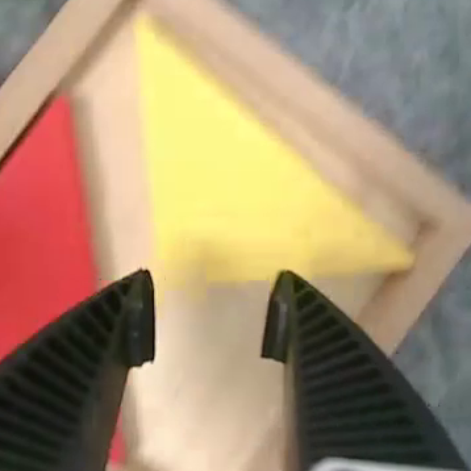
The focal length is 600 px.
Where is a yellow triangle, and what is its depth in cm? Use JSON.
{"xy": [245, 212], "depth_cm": 16.5}
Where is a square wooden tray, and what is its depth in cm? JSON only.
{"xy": [201, 413], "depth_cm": 16.7}
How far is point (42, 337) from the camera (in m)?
0.10
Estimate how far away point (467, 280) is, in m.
0.17
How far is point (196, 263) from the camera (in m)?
0.17
